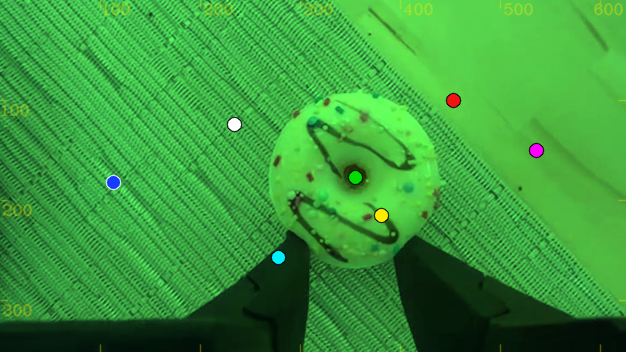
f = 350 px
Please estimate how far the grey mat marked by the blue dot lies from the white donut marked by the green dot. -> 81 mm
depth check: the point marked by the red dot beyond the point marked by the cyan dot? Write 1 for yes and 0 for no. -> 1
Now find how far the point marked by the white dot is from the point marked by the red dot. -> 72 mm
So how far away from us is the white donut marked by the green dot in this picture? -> 99 mm
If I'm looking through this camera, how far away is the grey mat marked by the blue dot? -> 118 mm
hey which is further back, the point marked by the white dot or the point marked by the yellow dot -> the point marked by the white dot
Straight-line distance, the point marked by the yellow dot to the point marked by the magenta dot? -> 60 mm
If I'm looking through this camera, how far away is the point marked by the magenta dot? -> 112 mm
